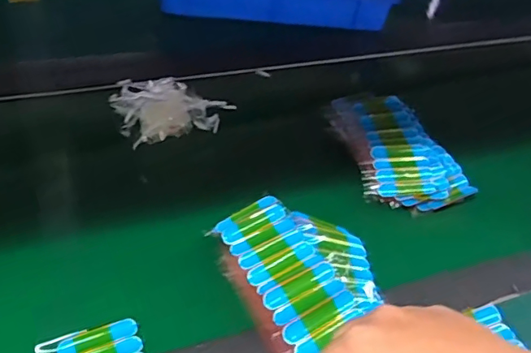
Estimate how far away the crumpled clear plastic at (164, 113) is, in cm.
62.5
